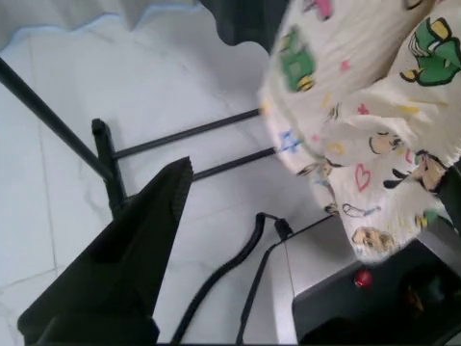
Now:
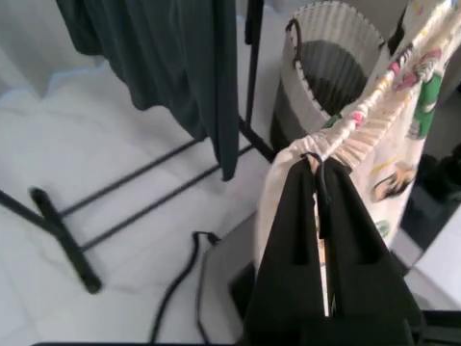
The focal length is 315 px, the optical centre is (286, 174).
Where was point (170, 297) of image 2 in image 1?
[211, 288]
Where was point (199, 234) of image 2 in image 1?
[266, 218]
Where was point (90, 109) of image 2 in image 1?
[176, 49]
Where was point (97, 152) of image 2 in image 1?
[172, 96]
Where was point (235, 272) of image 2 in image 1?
[307, 286]
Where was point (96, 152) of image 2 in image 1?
[171, 96]
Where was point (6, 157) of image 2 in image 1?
[81, 83]
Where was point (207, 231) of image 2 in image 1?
[277, 217]
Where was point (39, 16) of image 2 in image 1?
out of view
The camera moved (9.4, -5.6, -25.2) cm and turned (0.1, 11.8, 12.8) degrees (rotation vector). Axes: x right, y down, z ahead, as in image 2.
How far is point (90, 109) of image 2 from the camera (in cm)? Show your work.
Same point in image 1: (176, 49)
Lens distortion: small
With the camera's turn undone = (176, 49) rotated by (-0.1, -11.8, -12.8) degrees = (68, 74)
Disparity in y = 74 − 109 = -35 px
Pixels from centre = 74 − 174 = -100 px
Depth = (focal length × move down − pixels from centre × move ahead) / disparity = (315 × (-5.6) − (-100) × (-25.2)) / (-35) = (-1764 − 2520) / (-35) = -4284 / (-35) = 122.4 cm
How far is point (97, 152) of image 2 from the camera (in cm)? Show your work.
Same point in image 1: (172, 96)
Lens distortion: small
With the camera's turn undone = (172, 96) rotated by (-0.1, -11.8, -12.8) degrees = (75, 126)
Disparity in y = 126 − 152 = -26 px
Pixels from centre = 126 − 174 = -48 px
Depth = (focal length × move down − pixels from centre × move ahead) / disparity = (315 × (-5.6) − (-48) × (-25.2)) / (-26) = (-1764 − 1209.6) / (-26) = -2973.6 / (-26) = 114.4 cm
